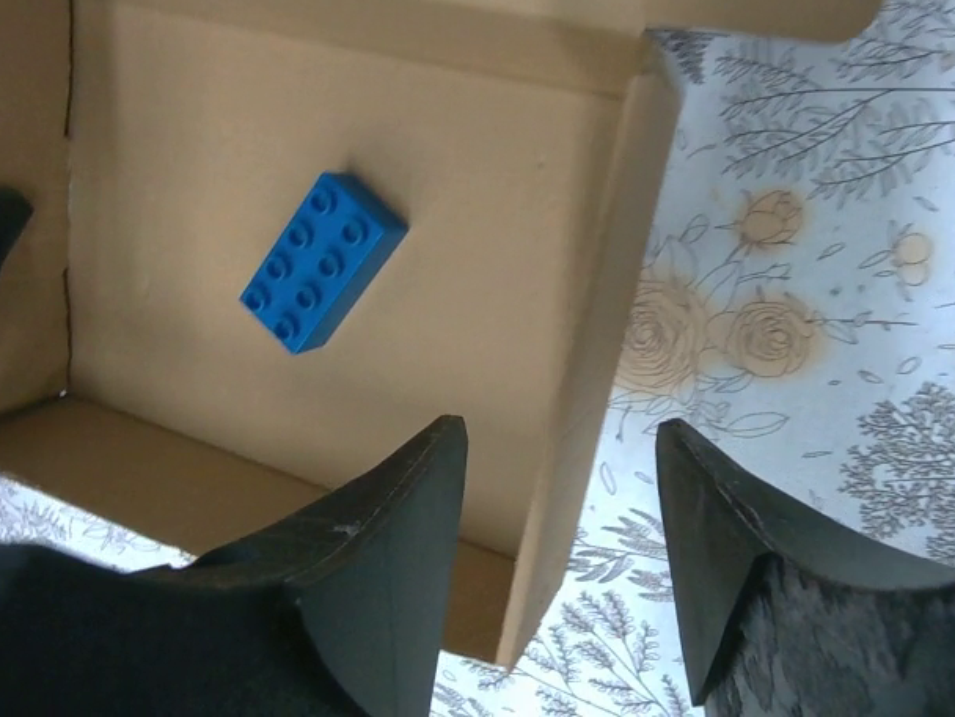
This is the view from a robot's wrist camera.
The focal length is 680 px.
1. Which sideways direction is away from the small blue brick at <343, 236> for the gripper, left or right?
Right.
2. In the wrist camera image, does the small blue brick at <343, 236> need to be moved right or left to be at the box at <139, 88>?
Left.
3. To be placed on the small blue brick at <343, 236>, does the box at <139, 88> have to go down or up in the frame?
Down.
